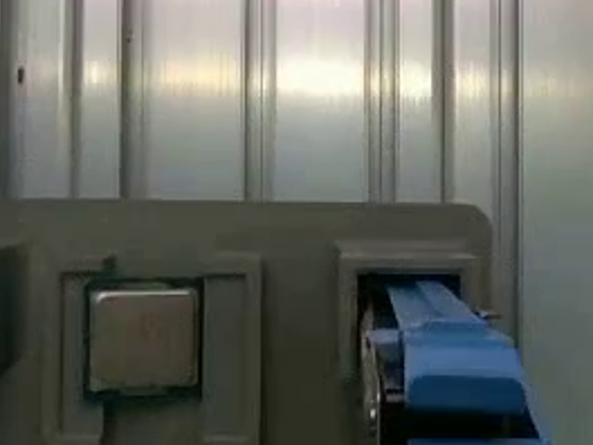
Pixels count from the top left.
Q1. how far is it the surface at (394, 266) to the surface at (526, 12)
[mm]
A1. 106 mm

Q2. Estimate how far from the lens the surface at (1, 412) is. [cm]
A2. 30.6 cm

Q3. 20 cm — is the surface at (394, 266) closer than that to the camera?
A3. no

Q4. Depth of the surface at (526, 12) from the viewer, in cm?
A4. 30.5 cm

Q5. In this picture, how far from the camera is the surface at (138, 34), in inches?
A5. 12.3 in

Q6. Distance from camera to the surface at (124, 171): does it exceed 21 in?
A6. no

